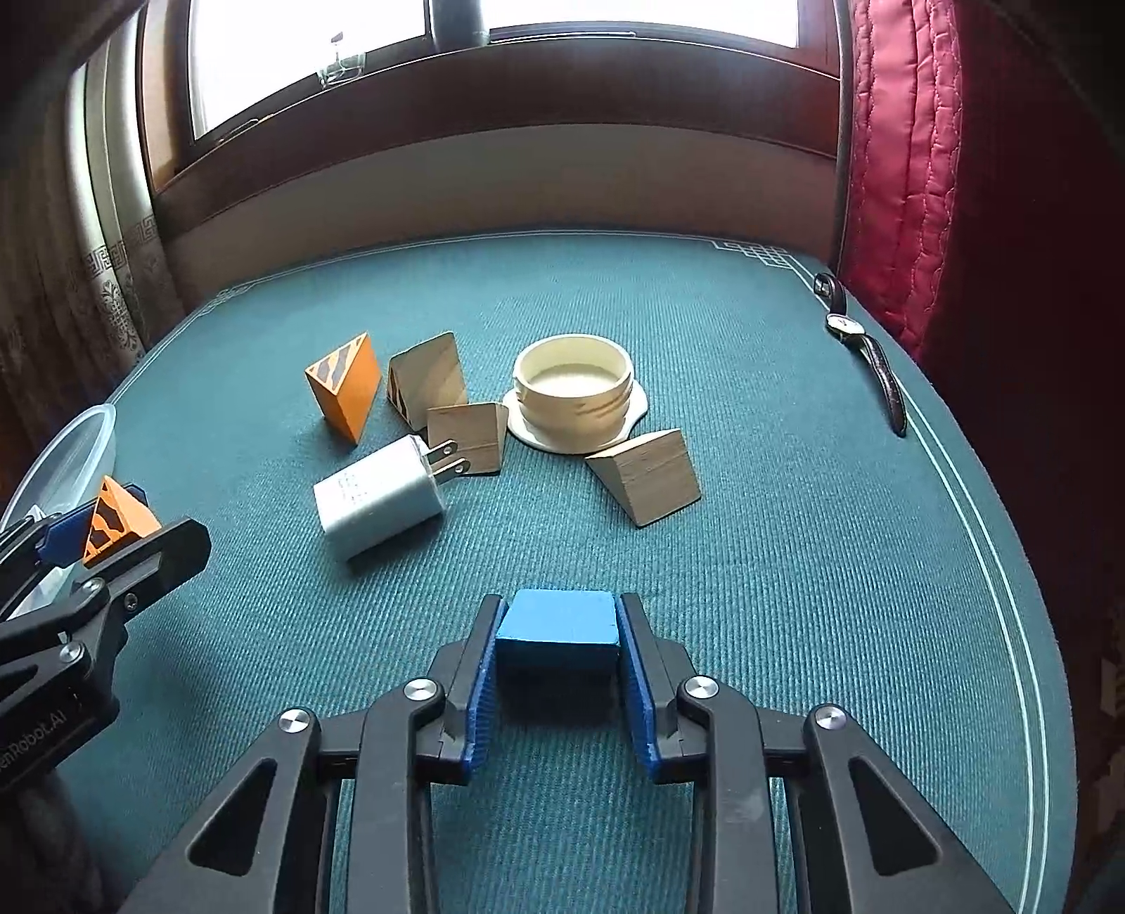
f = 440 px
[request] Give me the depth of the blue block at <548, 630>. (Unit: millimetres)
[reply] 106
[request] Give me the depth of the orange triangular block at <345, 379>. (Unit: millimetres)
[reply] 172
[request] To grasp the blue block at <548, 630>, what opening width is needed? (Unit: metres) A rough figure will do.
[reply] 0.03
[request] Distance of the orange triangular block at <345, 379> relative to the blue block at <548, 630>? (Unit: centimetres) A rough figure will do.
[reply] 14
